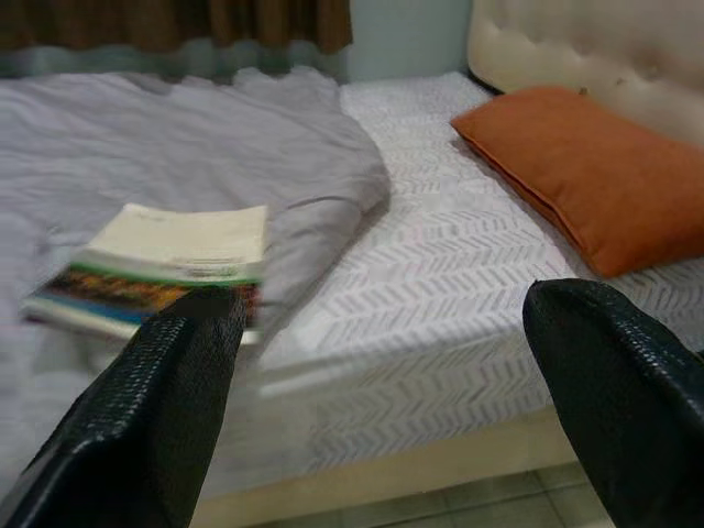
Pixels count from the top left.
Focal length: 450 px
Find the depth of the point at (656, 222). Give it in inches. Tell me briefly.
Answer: The depth of the point at (656, 222) is 20.6 inches.
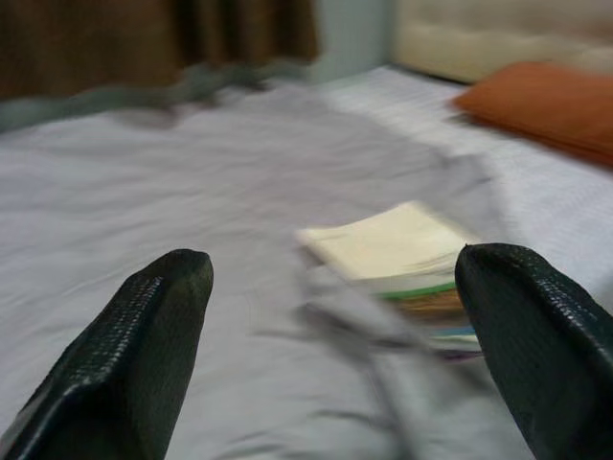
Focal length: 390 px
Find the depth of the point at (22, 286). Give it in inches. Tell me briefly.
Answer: The depth of the point at (22, 286) is 19.4 inches.
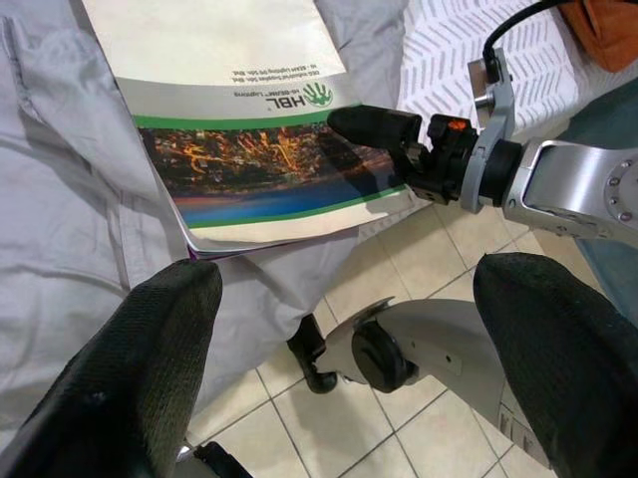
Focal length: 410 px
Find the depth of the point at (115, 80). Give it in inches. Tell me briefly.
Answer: The depth of the point at (115, 80) is 9.1 inches.
